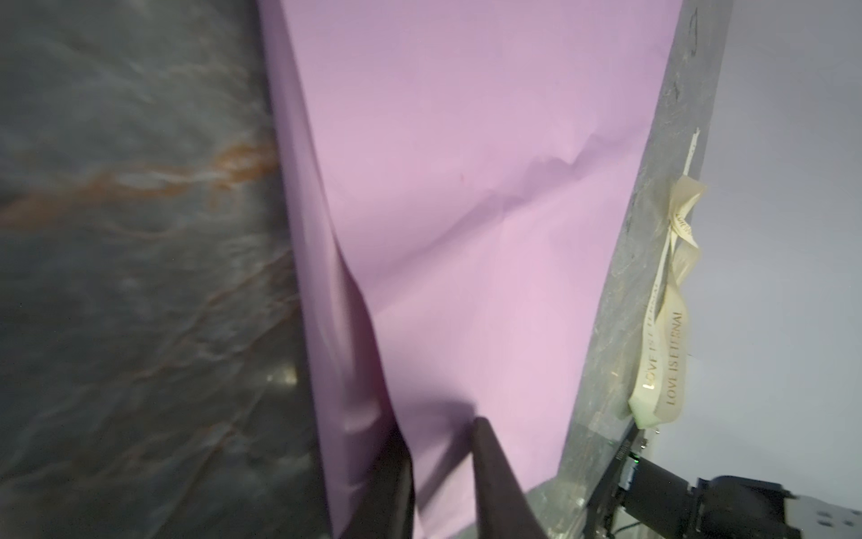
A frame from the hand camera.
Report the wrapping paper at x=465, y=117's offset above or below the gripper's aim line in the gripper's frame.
0.085m up
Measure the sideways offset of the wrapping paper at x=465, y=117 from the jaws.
0.008m right
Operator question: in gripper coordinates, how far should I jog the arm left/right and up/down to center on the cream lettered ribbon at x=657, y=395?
0.242m right / 0.178m down
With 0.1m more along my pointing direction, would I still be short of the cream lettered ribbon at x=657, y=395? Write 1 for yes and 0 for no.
1
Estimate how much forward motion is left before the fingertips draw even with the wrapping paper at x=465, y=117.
0.017m
